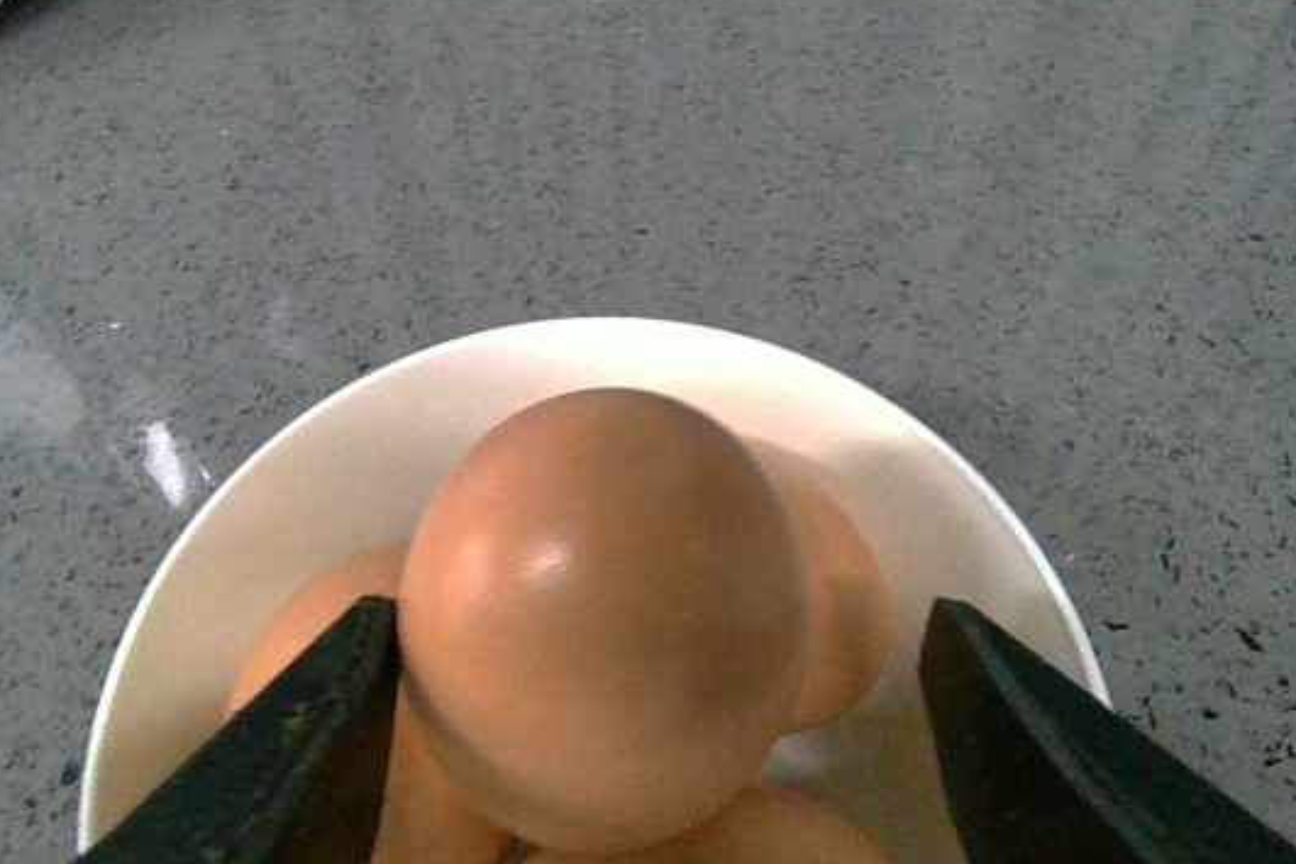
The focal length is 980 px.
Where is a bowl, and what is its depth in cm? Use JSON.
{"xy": [340, 484], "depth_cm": 13.9}
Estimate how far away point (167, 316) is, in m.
0.22
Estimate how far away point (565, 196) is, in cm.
23.8
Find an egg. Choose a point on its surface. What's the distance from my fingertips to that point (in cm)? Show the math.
Where the fingertips would meet: at (644, 628), depth ~ 10.0 cm
Egg: at (606, 594), depth ~ 8.6 cm
Forward = object depth - fingertip depth = 8.6 - 10.0 = -1.4 cm
Right of the fingertips ~ -0.4 cm
Down from the fingertips ~ -0.6 cm
Distance = sqrt(forward**2 + right**2 + down**2) = sqrt((-1.4)**2 + (-0.4)**2 + (-0.6)**2) = 1.6 cm
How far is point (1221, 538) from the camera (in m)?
0.17
